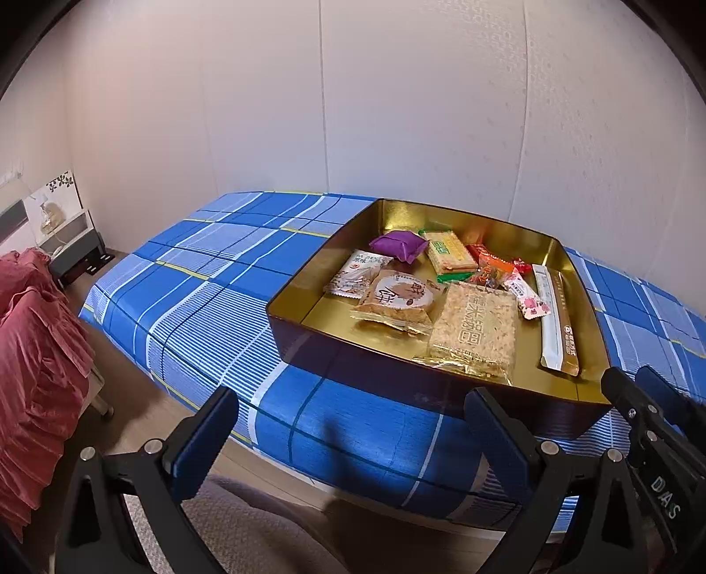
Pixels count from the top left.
Prompt: Which is nearer to the camera, would you say: the surface at (199,344) or the surface at (336,108)?
Response: the surface at (199,344)

